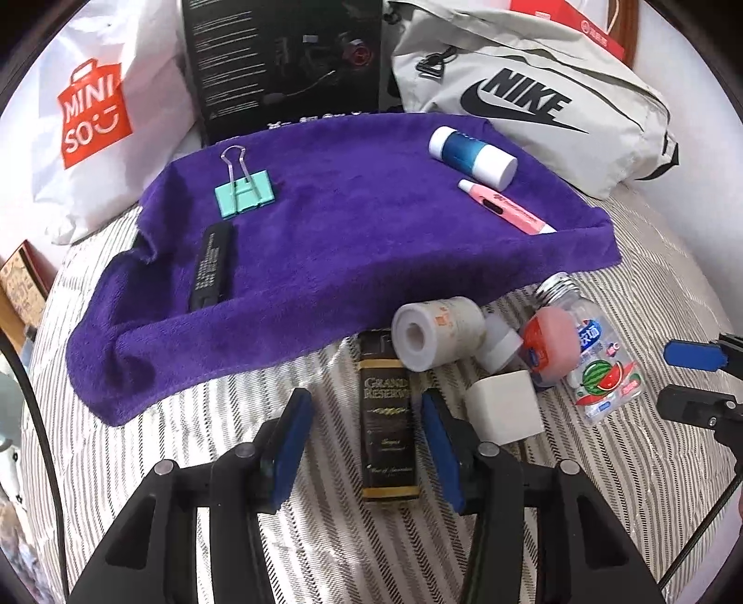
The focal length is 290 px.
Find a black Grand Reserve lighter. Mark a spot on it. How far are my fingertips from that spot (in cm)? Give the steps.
Where the fingertips would meet: at (366, 396), depth ~ 13.1 cm
Black Grand Reserve lighter: at (388, 437), depth ~ 10.8 cm
Ahead = object depth - fingertip depth = 10.8 - 13.1 = -2.3 cm
Right of the fingertips ~ 0.9 cm
Down from the fingertips ~ 1.1 cm
Distance = sqrt(ahead**2 + right**2 + down**2) = sqrt((-2.3)**2 + 0.9**2 + 1.1**2) = 2.7 cm
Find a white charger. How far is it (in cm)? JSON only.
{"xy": [501, 405], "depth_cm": 10.0}
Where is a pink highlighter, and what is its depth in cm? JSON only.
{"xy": [491, 200], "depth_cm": 18.7}
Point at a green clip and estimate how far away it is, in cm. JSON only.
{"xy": [251, 192], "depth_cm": 18.6}
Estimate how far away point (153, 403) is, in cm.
11.9
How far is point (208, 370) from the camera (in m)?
0.12
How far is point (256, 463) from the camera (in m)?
0.07
